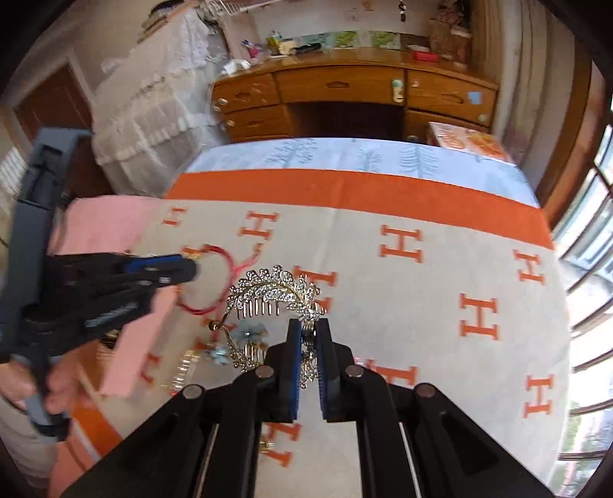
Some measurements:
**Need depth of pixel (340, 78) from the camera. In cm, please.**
~64 centimetres

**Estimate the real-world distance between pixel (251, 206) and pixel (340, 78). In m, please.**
~0.70 metres

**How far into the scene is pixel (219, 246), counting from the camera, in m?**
~0.29 metres

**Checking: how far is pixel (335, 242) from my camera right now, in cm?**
~25 centimetres

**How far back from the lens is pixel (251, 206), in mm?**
~312 millimetres

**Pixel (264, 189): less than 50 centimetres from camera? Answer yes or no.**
yes

